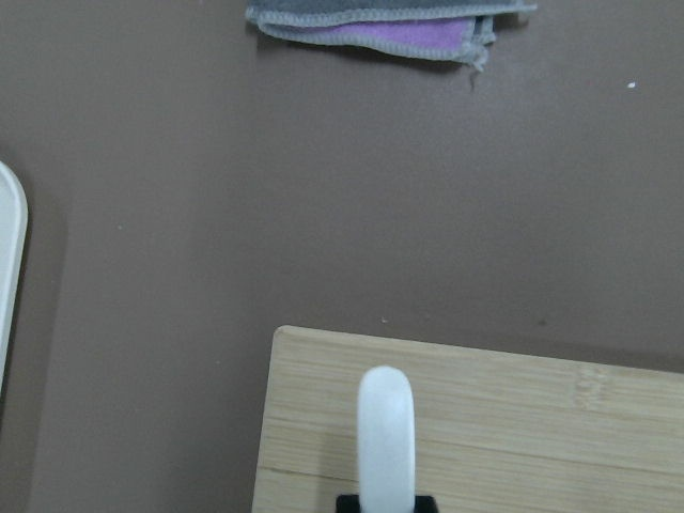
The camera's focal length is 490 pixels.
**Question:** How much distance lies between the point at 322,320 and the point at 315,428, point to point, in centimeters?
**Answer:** About 5.1 cm apart.

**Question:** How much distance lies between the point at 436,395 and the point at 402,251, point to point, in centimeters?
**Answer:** About 7.0 cm apart.

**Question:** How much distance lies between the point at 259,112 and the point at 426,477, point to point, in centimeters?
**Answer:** About 19.3 cm apart.

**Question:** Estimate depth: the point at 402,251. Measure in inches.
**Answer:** About 9.6 in from the camera.

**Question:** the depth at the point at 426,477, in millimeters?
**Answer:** Somewhere near 221 mm.

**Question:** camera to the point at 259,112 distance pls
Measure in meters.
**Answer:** Approximately 0.254 m.

